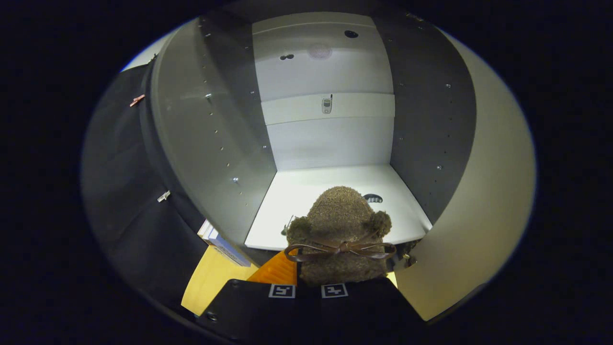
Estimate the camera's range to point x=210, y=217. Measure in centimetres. approximately 17.1 centimetres
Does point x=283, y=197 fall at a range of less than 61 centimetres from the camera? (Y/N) Y
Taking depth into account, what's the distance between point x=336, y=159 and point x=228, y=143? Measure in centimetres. approximately 28.7 centimetres
